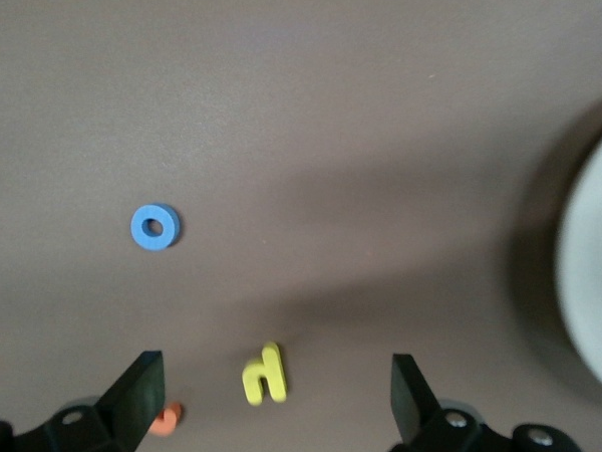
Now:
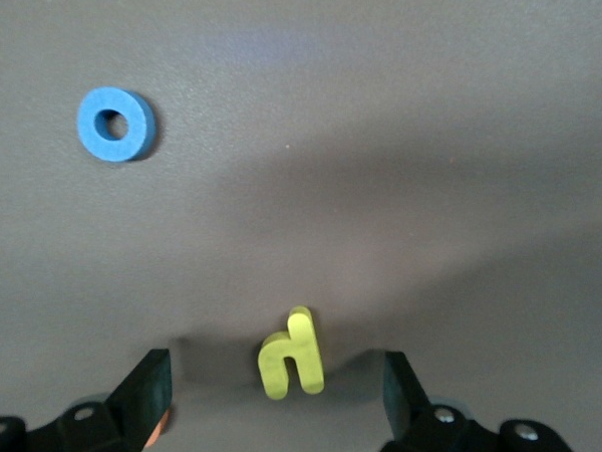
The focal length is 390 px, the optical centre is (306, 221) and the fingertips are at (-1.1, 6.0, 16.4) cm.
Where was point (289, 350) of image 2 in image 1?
[262, 372]
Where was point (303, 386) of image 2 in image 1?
[272, 397]
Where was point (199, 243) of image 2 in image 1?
[205, 299]
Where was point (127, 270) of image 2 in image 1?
[157, 317]
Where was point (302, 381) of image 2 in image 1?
[271, 393]
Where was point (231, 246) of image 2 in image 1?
[226, 301]
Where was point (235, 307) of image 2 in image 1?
[227, 341]
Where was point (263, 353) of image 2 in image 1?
[245, 373]
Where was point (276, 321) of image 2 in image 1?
[255, 351]
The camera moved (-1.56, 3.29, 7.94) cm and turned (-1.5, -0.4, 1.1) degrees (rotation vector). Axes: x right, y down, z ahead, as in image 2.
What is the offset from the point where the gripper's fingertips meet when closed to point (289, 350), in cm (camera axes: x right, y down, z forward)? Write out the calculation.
In image 1: (262, 372)
Lens distortion: small
With the camera's turn undone = (262, 372) rotated by (1.5, 0.4, -1.1) degrees = (268, 361)
Parallax in x = 268 - 289 = -21 px
Pixels from centre = 268 - 306 = -38 px
Depth = (focal length * move right - pixels from centre * move ahead) / parallax = (390 * (-1.56) - (-38) * 7.94) / (-21) = (-608.4 - (-301.72)) / (-21) = -306.68 / (-21) = 14.6 cm
Right of the camera = (x - centre x) * depth / focal length = (289 - 306) * 14.6 / 390 = -0.6 cm
Down from the camera = (y - centre y) * depth / focal length = (350 - 221) * 14.6 / 390 = 4.8 cm
Offset = (right, down, depth) - fingertips = (-0.6, 4.8, 14.6) - (-1.1, 6.0, 16.4) = (0.5, -1.2, -1.8) cm
Would the fingertips close on that exact spot? maybe
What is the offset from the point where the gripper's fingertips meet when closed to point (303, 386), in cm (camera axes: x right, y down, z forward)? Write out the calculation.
In image 1: (272, 397)
Lens distortion: small
With the camera's turn undone = (272, 397) rotated by (1.5, 0.4, -1.1) degrees = (278, 385)
Parallax in x = 278 - 303 = -25 px
Pixels from centre = 278 - 306 = -28 px
Depth = (focal length * move right - pixels from centre * move ahead) / parallax = (390 * (-1.56) - (-28) * 7.94) / (-25) = (-608.4 - (-222.32)) / (-25) = -386.08 / (-25) = 15.4 cm
Right of the camera = (x - centre x) * depth / focal length = (303 - 306) * 15.4 / 390 = -0.1 cm
Down from the camera = (y - centre y) * depth / focal length = (386 - 221) * 15.4 / 390 = 6.5 cm
Offset = (right, down, depth) - fingertips = (-0.1, 6.5, 15.4) - (-1.1, 6.0, 16.4) = (1.0, 0.5, -1.0) cm
Would the fingertips close on that exact spot? yes
